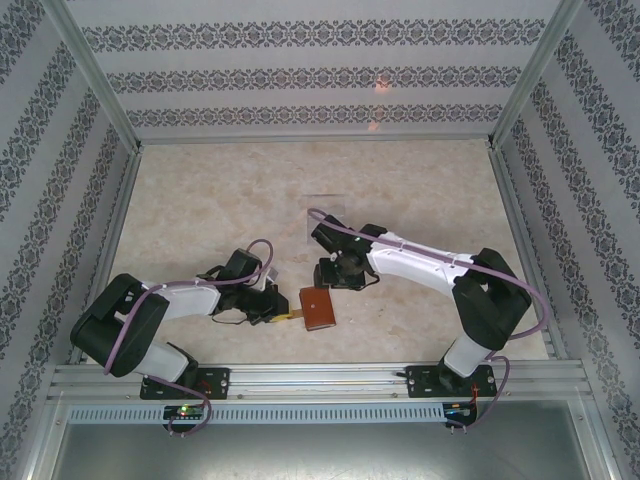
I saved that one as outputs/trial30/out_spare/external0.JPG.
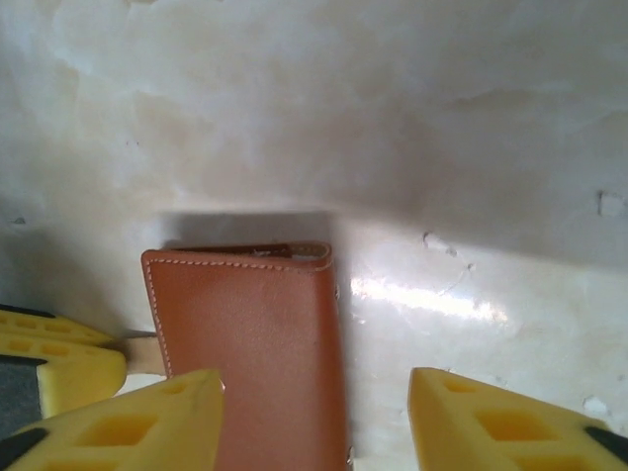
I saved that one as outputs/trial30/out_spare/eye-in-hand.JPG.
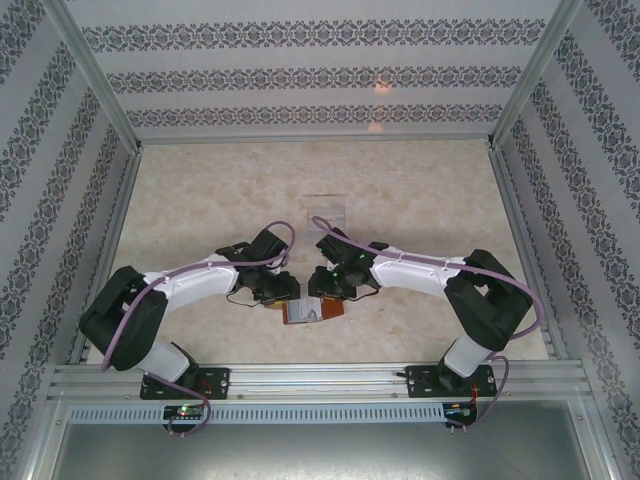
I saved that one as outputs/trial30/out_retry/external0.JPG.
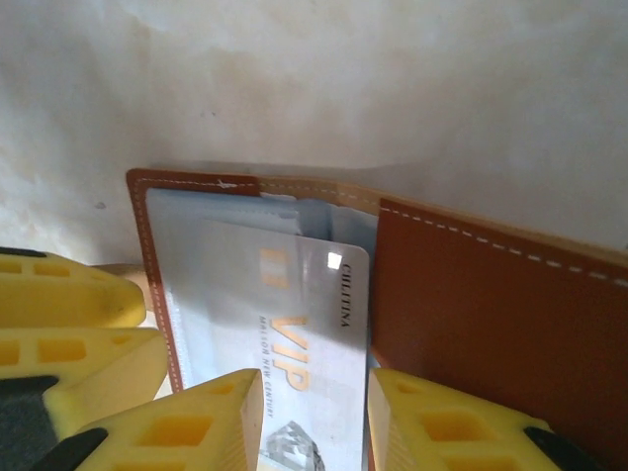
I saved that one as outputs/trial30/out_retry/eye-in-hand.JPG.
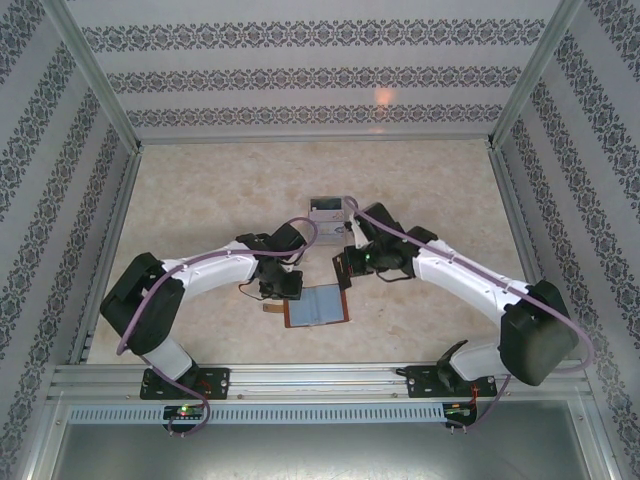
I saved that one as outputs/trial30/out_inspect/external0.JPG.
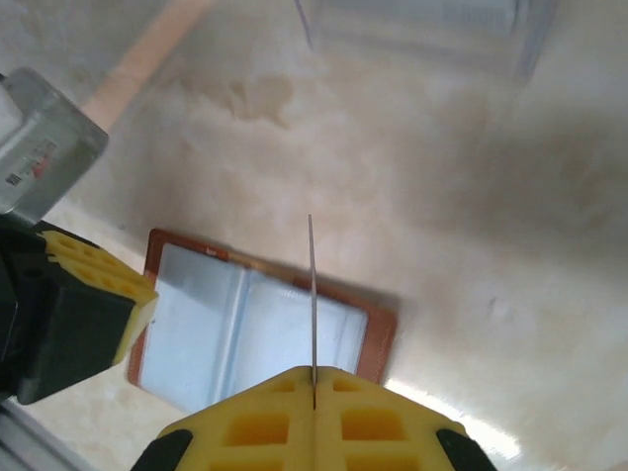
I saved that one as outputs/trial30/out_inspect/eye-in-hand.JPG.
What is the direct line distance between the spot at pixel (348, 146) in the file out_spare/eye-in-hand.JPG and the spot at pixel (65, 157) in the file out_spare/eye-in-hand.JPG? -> 116 mm
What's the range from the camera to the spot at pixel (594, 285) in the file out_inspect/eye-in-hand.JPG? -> 156 mm
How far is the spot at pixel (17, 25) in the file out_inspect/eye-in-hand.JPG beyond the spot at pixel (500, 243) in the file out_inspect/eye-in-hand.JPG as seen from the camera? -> 122 mm
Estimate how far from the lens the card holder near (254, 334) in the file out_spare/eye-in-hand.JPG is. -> 139 mm
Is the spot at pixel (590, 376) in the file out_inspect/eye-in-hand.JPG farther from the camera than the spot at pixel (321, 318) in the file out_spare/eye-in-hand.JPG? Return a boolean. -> true
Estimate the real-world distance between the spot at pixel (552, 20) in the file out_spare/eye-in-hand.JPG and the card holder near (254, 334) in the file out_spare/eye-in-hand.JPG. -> 132 mm
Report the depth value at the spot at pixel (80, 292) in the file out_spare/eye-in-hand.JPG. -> 178 mm
